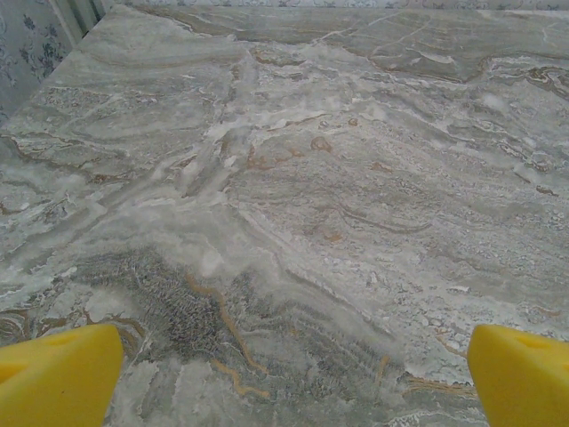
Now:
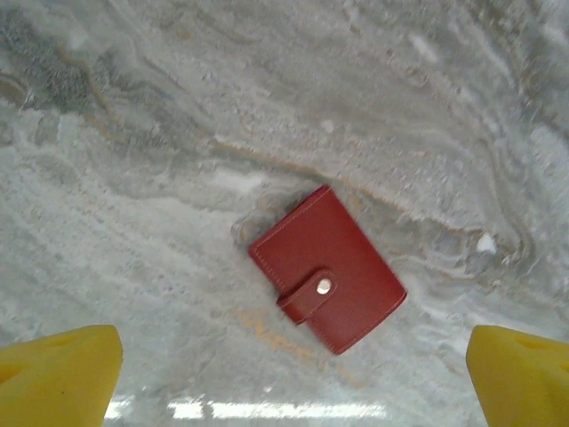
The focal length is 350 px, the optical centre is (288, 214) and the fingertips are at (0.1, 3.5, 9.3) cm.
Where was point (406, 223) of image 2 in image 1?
out of view
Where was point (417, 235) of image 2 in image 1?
out of view
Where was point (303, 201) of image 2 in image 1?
out of view
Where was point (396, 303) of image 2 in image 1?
out of view
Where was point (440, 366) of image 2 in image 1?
out of view
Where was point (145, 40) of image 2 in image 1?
[288, 251]
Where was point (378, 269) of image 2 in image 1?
out of view
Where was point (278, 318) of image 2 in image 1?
out of view
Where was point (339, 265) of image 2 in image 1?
out of view
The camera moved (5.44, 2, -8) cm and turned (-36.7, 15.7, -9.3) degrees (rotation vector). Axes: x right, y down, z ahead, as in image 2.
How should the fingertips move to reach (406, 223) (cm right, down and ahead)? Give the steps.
Same point in image 1: out of view, so can't triangulate
Estimated depth ~ 28.8 cm
Right of the camera = (x - centre x) * depth / focal length = (406 - 288) * 28.8 / 350 = 9.7 cm
Down from the camera = (y - centre y) * depth / focal length = (223 - 214) * 28.8 / 350 = 0.7 cm
From the fingertips = (right, down, depth) - fingertips = (9.7, 0.7, 28.8) - (0.1, 3.5, 9.3) = (9.6, -2.8, 19.5) cm
Is that point where the fingertips would close? no
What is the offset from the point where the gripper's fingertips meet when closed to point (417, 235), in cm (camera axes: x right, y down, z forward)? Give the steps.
Same point in image 1: out of view, so can't triangulate
Estimated depth ~ 29.0 cm
Right of the camera = (x - centre x) * depth / focal length = (417 - 288) * 29.0 / 350 = 10.7 cm
Down from the camera = (y - centre y) * depth / focal length = (235 - 214) * 29.0 / 350 = 1.7 cm
From the fingertips = (right, down, depth) - fingertips = (10.7, 1.7, 29.0) - (0.1, 3.5, 9.3) = (10.6, -1.8, 19.7) cm
Is that point where the fingertips would close? no
